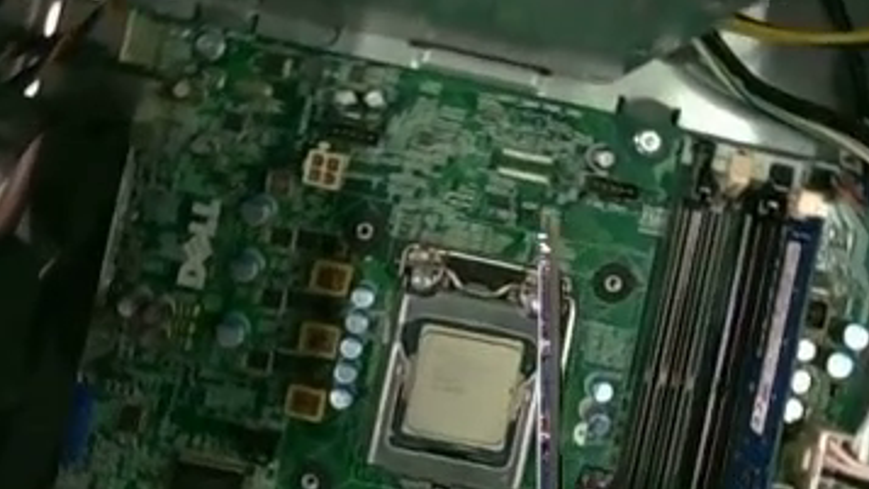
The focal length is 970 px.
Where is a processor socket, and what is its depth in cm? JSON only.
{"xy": [456, 405], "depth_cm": 27.8}
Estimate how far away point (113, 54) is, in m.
0.252
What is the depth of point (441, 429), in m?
0.277
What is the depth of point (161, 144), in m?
0.281
